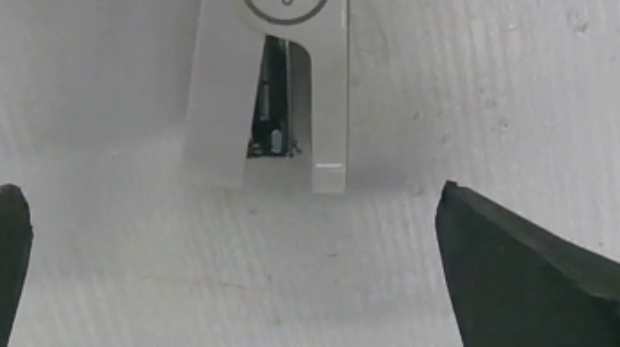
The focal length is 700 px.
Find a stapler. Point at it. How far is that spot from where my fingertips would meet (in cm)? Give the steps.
Where the fingertips would meet: at (234, 201), depth ≈ 14.9 cm
Stapler: at (271, 43), depth ≈ 16.0 cm
Ahead = object depth − fingertip depth = 16.0 − 14.9 = 1.1 cm
Right of the fingertips ≈ 0.8 cm
Down from the fingertips ≈ -3.5 cm
Total distance = √(ahead² + right² + down²) = √(1.1² + 0.8² + (-3.5)²) = 3.8 cm
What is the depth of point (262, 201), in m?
0.19
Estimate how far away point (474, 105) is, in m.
0.18
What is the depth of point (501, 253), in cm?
11.4
